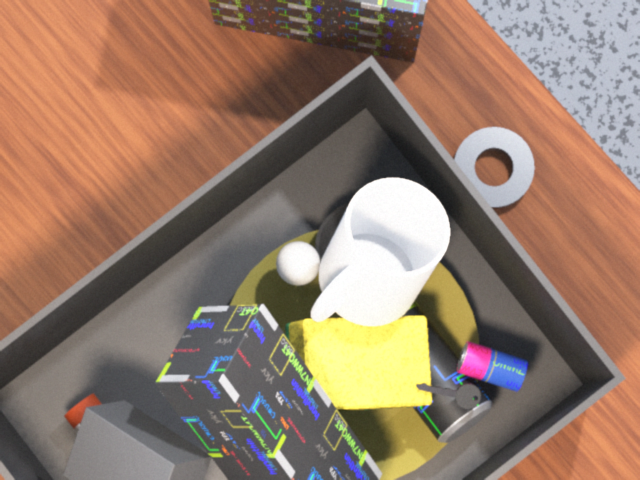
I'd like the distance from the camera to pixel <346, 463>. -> around 1.76 meters
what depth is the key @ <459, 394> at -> around 1.81 meters
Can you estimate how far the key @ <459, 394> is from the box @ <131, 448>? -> around 0.27 meters
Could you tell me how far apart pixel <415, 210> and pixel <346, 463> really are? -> around 0.20 meters
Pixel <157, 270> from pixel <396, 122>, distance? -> around 0.25 meters
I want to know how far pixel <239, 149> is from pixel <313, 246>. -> around 0.11 meters
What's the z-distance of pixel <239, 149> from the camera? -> around 1.94 meters
